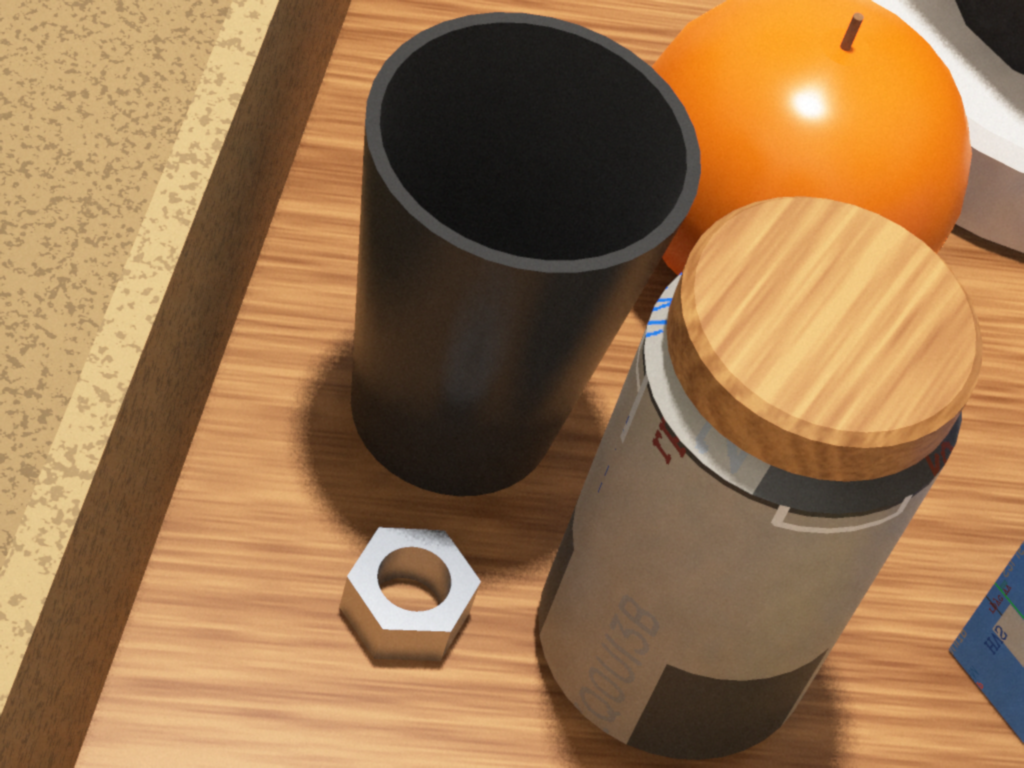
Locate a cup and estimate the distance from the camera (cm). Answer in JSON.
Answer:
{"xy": [516, 182], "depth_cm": 53.5}

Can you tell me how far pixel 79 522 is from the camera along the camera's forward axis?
1.279 feet

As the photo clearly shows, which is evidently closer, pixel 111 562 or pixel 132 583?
pixel 111 562

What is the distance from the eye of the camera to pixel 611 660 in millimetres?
493

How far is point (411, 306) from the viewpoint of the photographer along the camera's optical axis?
48.9 centimetres

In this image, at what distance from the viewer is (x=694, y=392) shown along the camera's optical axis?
1.410ft

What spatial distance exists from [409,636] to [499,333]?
0.240 ft

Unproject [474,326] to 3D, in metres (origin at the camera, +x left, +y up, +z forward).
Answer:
(0.008, 0.012, 0.483)

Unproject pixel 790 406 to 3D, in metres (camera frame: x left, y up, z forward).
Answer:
(-0.049, -0.004, 0.419)

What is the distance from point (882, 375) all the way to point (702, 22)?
16.2 centimetres

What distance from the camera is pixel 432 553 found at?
1.711ft

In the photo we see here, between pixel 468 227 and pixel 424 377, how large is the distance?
0.174 ft

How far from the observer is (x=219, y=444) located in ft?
1.78

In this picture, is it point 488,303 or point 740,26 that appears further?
point 740,26

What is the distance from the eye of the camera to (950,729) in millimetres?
536

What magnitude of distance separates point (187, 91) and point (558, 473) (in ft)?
0.46

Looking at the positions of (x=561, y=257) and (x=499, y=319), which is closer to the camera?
(x=499, y=319)

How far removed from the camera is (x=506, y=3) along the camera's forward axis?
64.4cm
